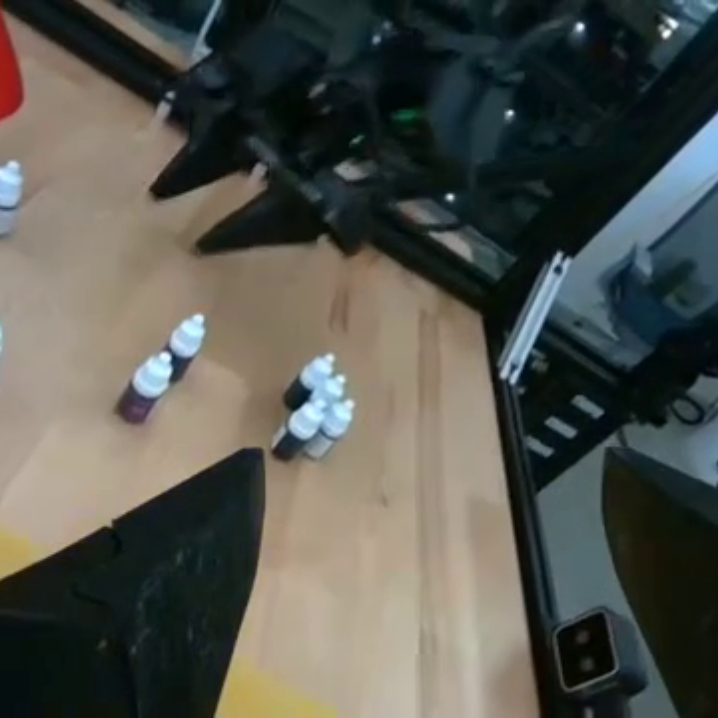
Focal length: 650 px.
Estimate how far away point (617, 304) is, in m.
3.02
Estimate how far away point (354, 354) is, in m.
0.54
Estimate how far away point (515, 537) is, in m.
0.51
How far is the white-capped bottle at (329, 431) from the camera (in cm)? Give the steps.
Real size ≈ 4.7 cm
Edges: (313, 457), (351, 398)
Apparent size = √((351 − 313)² + (457 − 398)²) = 70 px
Distance from the camera = focal length × real size ÷ apparent size = 650 × 4.7 ÷ 70 = 43.6 cm
